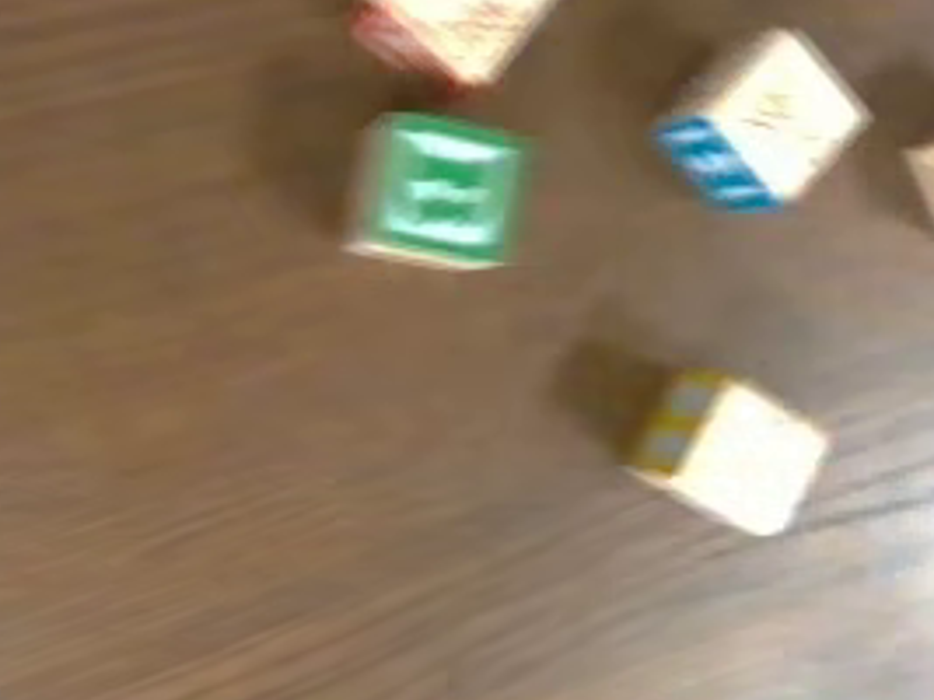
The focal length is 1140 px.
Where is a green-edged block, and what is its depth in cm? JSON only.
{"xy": [442, 166], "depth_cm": 25.2}
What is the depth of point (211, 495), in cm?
27.8
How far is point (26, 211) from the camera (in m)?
0.262
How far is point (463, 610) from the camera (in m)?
0.297
